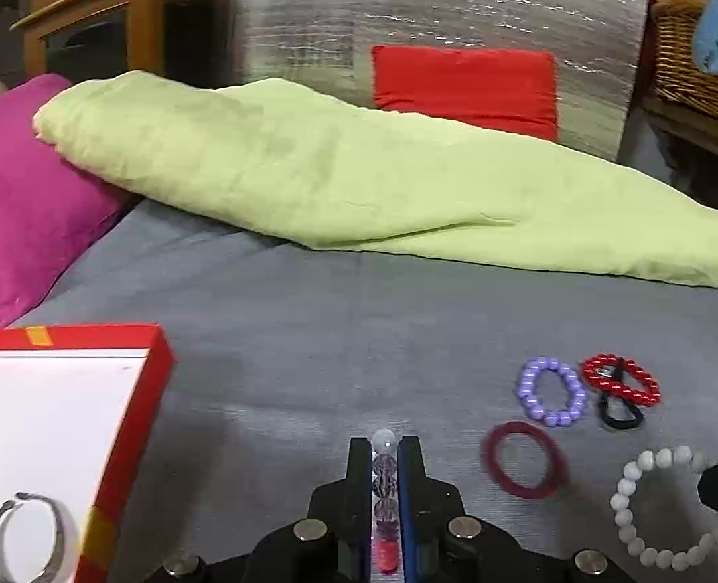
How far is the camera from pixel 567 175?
0.45 metres

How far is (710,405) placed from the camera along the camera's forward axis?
0.790 feet

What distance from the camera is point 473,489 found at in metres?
0.20

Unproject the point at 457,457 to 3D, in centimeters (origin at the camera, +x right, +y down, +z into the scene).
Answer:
(5.6, 9.3, 21.5)

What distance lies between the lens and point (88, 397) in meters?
0.23

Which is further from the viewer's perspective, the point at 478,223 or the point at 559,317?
the point at 478,223

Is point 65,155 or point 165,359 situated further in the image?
point 65,155

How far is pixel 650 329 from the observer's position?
0.32m

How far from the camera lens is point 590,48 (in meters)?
0.73

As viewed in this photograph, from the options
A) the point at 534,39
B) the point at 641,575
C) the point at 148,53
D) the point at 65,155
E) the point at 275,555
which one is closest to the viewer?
the point at 275,555

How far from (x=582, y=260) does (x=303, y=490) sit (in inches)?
14.16

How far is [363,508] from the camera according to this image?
0.09 m

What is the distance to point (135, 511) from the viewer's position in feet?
0.57

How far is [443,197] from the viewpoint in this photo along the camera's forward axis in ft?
1.33

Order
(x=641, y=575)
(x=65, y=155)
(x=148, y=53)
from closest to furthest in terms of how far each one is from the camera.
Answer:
(x=641, y=575) < (x=65, y=155) < (x=148, y=53)

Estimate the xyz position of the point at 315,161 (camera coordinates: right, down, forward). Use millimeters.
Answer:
(-46, -135, 411)

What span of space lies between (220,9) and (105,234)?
2.329 feet

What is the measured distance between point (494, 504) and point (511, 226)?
0.30 metres

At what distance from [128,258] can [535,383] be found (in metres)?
0.40

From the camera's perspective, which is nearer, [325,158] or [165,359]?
[165,359]

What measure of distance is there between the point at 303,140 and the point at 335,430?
0.33m

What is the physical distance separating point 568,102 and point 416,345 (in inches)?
33.35

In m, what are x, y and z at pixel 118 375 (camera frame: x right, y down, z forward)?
(-0.167, 0.053, 0.244)
